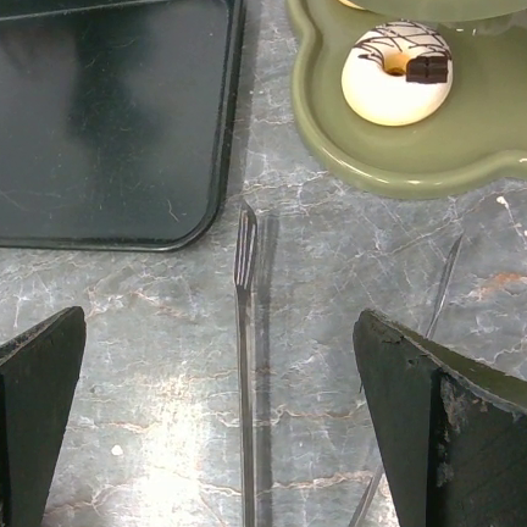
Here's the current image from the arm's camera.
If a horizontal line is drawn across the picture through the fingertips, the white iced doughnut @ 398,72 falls above it.
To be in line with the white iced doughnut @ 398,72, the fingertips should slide 4.6 inches right.
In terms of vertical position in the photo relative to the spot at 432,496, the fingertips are further up.
